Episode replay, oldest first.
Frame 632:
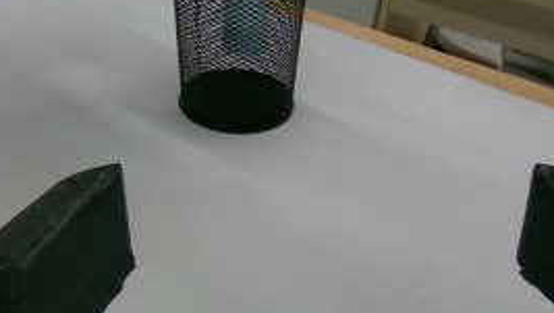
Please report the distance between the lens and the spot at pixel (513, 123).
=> 13.7 inches
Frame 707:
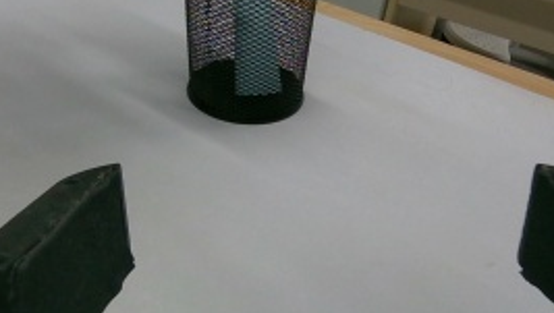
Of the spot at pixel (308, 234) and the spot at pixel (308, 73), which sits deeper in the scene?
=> The spot at pixel (308, 73)
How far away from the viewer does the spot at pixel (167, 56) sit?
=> 14.2 inches
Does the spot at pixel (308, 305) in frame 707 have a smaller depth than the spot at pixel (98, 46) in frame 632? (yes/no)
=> Yes
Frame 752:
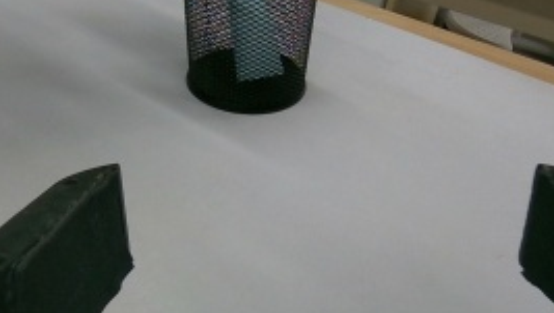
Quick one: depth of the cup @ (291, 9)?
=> 10.1 inches
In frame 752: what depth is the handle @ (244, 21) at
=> 10.0 inches
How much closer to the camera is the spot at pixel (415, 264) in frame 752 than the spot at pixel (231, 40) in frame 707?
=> 2.3 inches
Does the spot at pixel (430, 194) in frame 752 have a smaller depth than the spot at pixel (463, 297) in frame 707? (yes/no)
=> No
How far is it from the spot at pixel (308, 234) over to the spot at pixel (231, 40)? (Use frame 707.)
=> 4.8 inches
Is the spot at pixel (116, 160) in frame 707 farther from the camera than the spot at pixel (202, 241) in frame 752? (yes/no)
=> Yes
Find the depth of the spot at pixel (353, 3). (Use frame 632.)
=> 59.6 inches
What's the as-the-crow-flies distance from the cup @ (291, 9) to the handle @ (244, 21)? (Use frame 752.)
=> 1.1 inches
